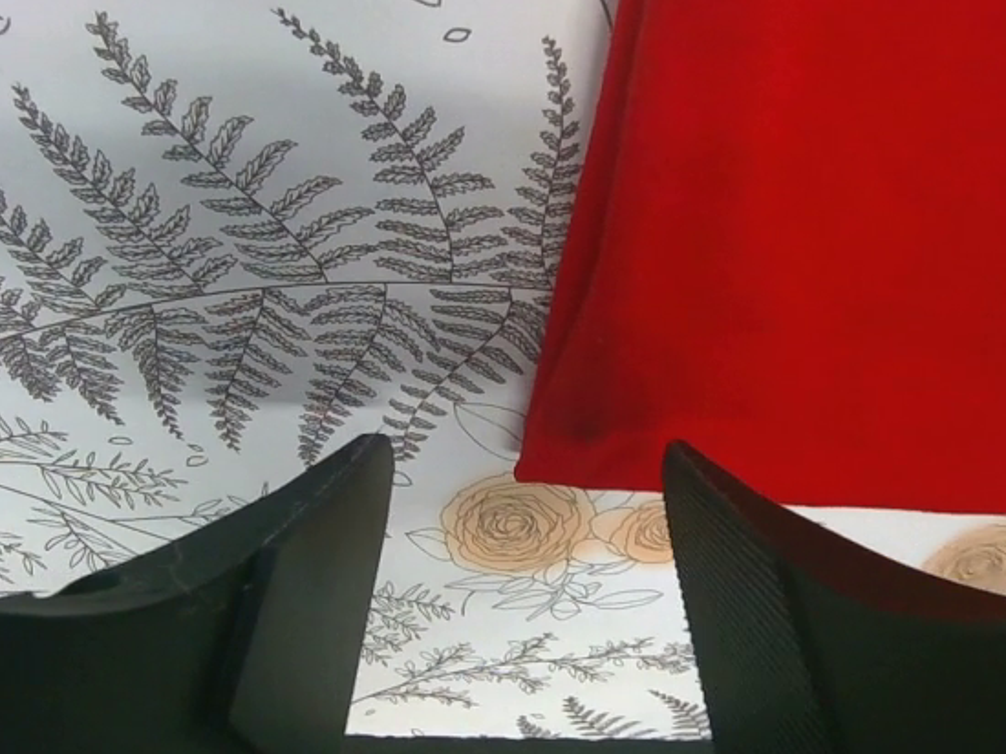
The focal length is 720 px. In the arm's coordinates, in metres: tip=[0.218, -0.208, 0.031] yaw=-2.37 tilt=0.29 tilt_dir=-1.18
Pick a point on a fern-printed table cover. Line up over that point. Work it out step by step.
Fern-printed table cover: pixel (271, 160)
Spot straight below the gripper: (512, 402)
Gap right in the picture ≈ -0.043 m
Gap up in the picture ≈ 0.058 m
Picture right, in the arm's axes = (cos(yaw), sin(yaw)) = (cos(-2.37), sin(-2.37)) = (-0.717, -0.697)
Picture up, in the arm's axes = (-sin(yaw), cos(yaw)) = (0.697, -0.717)
Move = gap right × picture right + gap up × picture up = -0.043 × (-0.717, -0.697) + 0.058 × (0.697, -0.717) = (0.071, -0.012) m
New position = tip + move = (0.218, -0.208) + (0.071, -0.012) = (0.289, -0.220) m
Length of the move = √(0.071² + (-0.012)²) = 0.072 m
Lined up before moving (within 0.02 m)? 0.072 ≥ 0.02, so no
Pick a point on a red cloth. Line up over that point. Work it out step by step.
Red cloth: pixel (844, 271)
Spot straight below the gripper: (512, 402)
Gap right in the picture ≈ 0.067 m
Gap up in the picture ≈ 0.034 m
Picture right, in the arm's axes = (cos(yaw), sin(yaw)) = (cos(-2.37), sin(-2.37)) = (-0.717, -0.697)
Picture up, in the arm's axes = (-sin(yaw), cos(yaw)) = (0.697, -0.717)
Move = gap right × picture right + gap up × picture up = 0.067 × (-0.717, -0.697) + 0.034 × (0.697, -0.717) = (-0.024, -0.071) m
New position = tip + move = (0.218, -0.208) + (-0.024, -0.071) = (0.194, -0.279) m
Length of the move = √((-0.024)² + (-0.071)²) = 0.075 m
Lined up before moving (within 0.02 m)? 0.075 ≥ 0.02, so no
